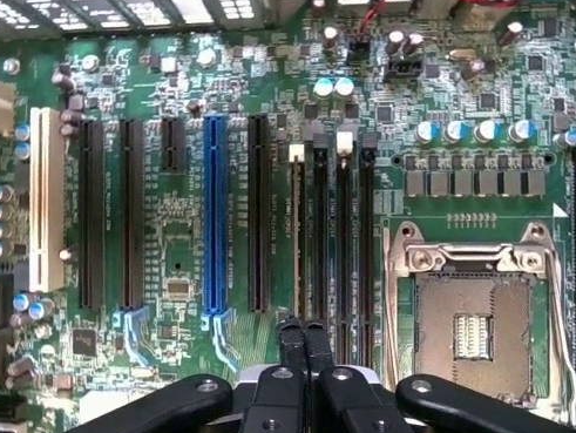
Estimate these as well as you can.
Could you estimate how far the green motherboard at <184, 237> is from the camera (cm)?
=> 21.9
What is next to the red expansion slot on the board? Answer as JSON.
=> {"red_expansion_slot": null, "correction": "No expansion slot is red; the brightly coloured one is blue, with black slots on either side."}
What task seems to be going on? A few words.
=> Working on a computer motherboard
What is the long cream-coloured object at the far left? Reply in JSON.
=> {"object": "expansion card slot"}
